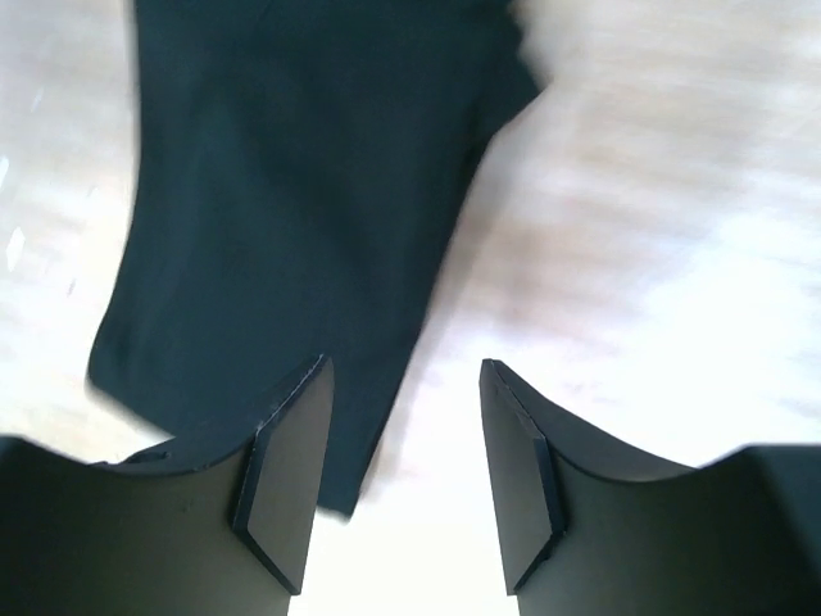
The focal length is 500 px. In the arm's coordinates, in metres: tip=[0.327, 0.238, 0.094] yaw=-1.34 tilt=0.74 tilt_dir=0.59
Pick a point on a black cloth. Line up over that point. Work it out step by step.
Black cloth: pixel (317, 131)
Where the gripper would land: (460, 315)
Error right in the image ~ -0.062 m
Error up in the image ~ 0.079 m
Image right, in the arm's axes = (cos(yaw), sin(yaw)) = (cos(-1.34), sin(-1.34)) = (0.229, -0.973)
Image up, in the arm's axes = (-sin(yaw), cos(yaw)) = (0.973, 0.229)
Move = error right * image right + error up * image up = -0.062 * (0.229, -0.973) + 0.079 * (0.973, 0.229) = (0.063, 0.078) m
New position = tip + move = (0.327, 0.238) + (0.063, 0.078) = (0.390, 0.316) m
Length of the move = sqrt(0.063**2 + 0.078**2) = 0.100 m
Already lined up (within 0.02 m)? 0.100 >= 0.02, so no
